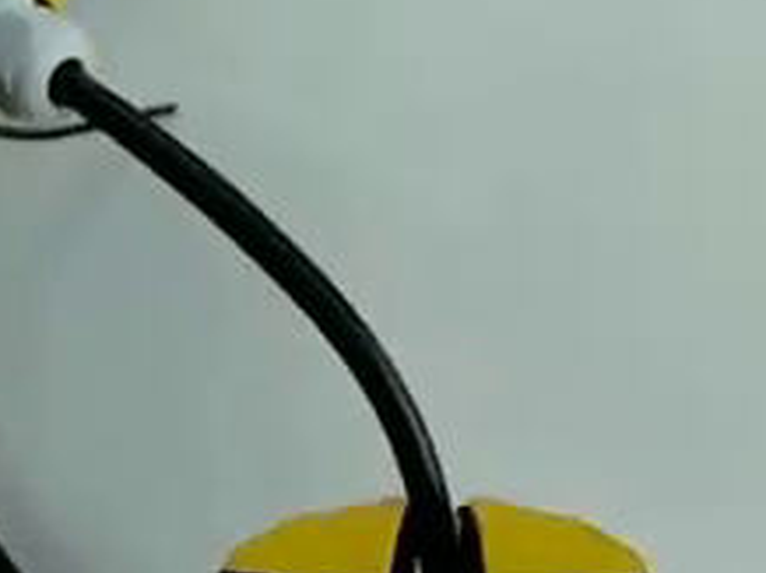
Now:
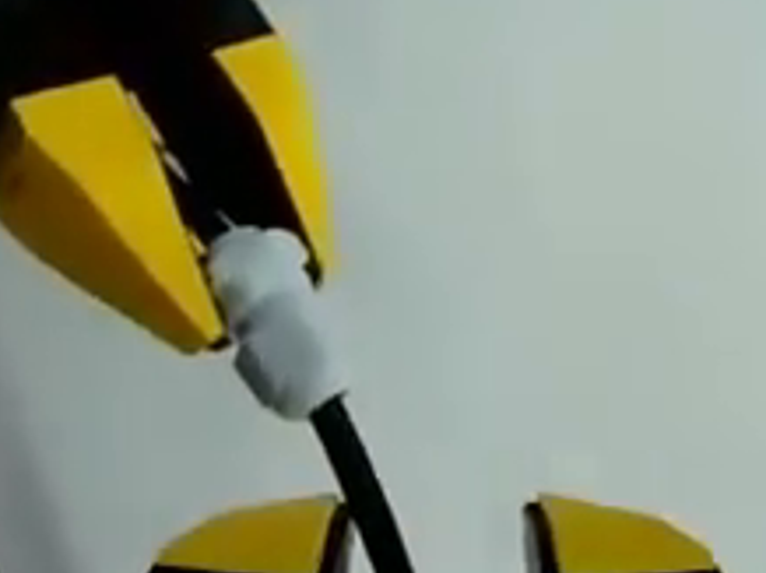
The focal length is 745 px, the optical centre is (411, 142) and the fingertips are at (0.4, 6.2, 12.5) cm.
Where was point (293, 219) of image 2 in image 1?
out of view
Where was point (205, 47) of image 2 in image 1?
out of view
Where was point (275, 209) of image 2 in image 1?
out of view
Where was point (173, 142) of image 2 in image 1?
out of view
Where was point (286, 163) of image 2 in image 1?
out of view
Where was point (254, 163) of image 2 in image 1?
out of view
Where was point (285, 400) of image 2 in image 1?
[17, 92]
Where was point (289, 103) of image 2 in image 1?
out of view
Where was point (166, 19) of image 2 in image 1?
out of view
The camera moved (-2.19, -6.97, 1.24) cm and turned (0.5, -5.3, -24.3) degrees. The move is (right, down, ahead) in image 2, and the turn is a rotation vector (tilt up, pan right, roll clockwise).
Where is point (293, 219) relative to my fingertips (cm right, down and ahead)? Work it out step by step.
Same point in image 1: out of view, so can't triangulate
Depth ≈ 13.4 cm
Right of the camera = (x - centre x) × depth / focal length = (293 - 411) × 13.4 / 745 = -2.1 cm
Down from the camera = (y - centre y) × depth / focal length = (219 - 142) × 13.4 / 745 = 1.4 cm
From the fingertips = (right, down, depth) - fingertips = (-2.1, 1.4, 13.4) - (0.4, 6.2, 12.5) = (-2.5, -4.8, 0.9) cm
Between the fingers? no
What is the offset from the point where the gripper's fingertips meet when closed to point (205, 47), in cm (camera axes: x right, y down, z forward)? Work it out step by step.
Same point in image 1: out of view, so can't triangulate
Depth ≈ 13.8 cm
Right of the camera = (x - centre x) × depth / focal length = (205 - 411) × 13.8 / 745 = -3.8 cm
Down from the camera = (y - centre y) × depth / focal length = (47 - 142) × 13.8 / 745 = -1.8 cm
From the fingertips = (right, down, depth) - fingertips = (-3.8, -1.8, 13.8) - (0.4, 6.2, 12.5) = (-4.2, -8.0, 1.3) cm
Between the fingers? no
